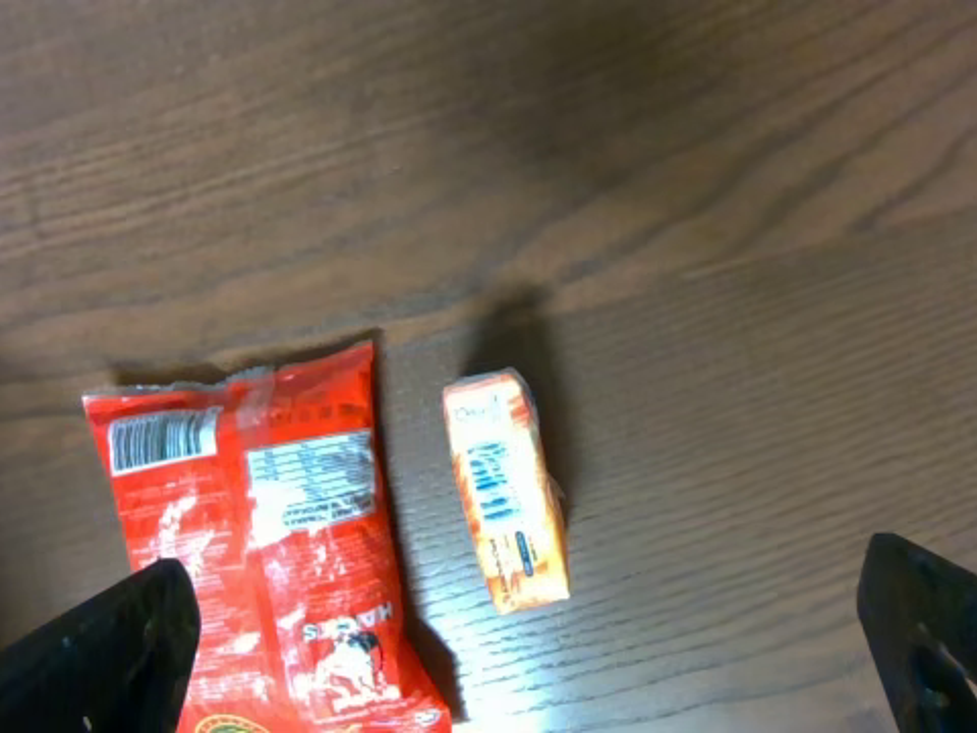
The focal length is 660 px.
If a hook dragged the red pouch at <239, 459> horizontally until it reached the nearer side edge of the picture, would it move right or left?
A: right
B: left
B
If a robot asked for the rightmost of the packet at <505, 485> and the red pouch picked the packet at <505, 485>, did it make a mistake?
A: no
B: yes
A
